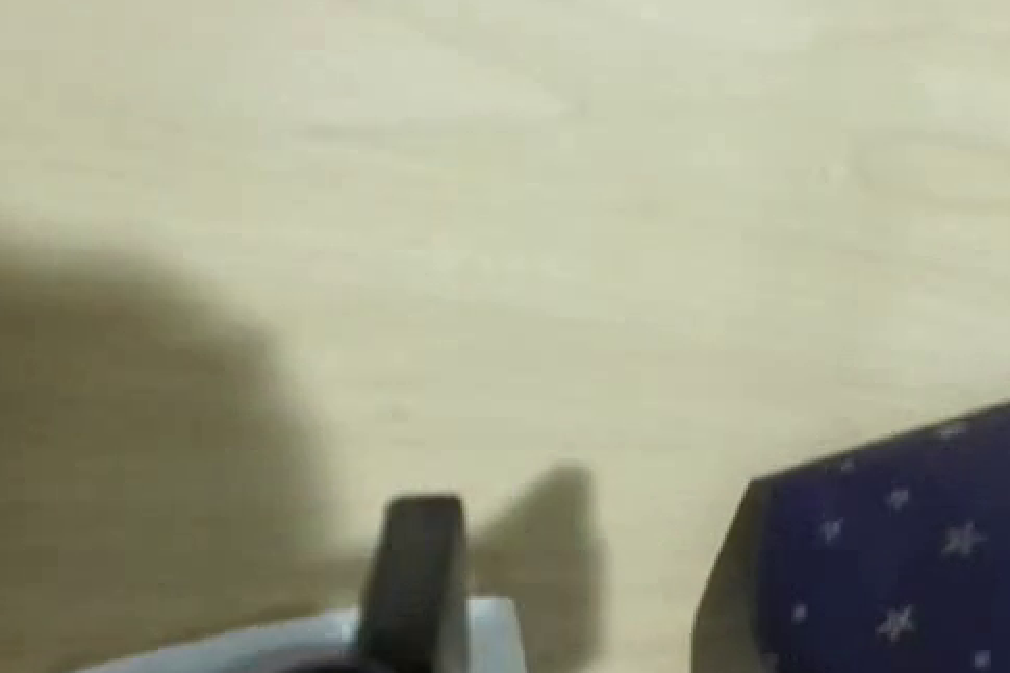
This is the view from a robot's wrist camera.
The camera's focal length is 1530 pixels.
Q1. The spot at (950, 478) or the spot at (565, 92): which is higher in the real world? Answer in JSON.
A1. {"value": "spot at (950, 478)"}

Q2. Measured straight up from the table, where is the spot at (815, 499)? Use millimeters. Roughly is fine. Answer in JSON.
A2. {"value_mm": 17}

